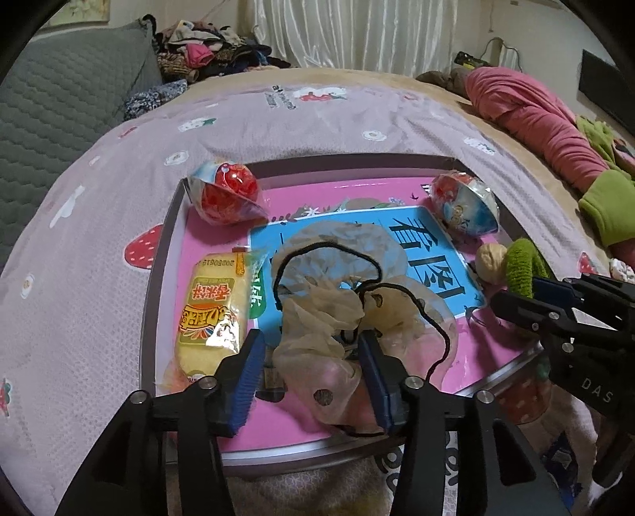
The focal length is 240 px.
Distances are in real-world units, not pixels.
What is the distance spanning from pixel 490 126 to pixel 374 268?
2.603 feet

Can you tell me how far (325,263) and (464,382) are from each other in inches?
4.56

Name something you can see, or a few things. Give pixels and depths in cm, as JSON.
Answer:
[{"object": "shallow tray", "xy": [159, 278], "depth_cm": 14.1}, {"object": "walnut", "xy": [489, 262], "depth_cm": 15.2}, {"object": "sheer beige scrunchie", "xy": [318, 314], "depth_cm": 10.7}]

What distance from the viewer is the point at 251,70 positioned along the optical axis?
3.680 ft

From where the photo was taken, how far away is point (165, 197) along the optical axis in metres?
0.222

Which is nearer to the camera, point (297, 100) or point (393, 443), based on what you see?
point (393, 443)

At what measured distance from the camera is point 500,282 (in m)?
0.148

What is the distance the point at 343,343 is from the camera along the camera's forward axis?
0.349 ft

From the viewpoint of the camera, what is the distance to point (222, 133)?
0.304 metres

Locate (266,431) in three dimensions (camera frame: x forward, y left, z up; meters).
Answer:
(0.109, 0.025, -0.085)

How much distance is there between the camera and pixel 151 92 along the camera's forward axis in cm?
63.5

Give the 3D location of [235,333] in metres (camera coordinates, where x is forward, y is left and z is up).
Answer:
(0.117, 0.040, -0.031)

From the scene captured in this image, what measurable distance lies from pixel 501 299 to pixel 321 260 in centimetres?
12.2

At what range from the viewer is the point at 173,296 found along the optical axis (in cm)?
15.1

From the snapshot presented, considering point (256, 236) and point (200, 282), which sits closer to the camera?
point (200, 282)

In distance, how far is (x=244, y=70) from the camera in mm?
1090

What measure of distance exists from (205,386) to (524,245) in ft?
0.682
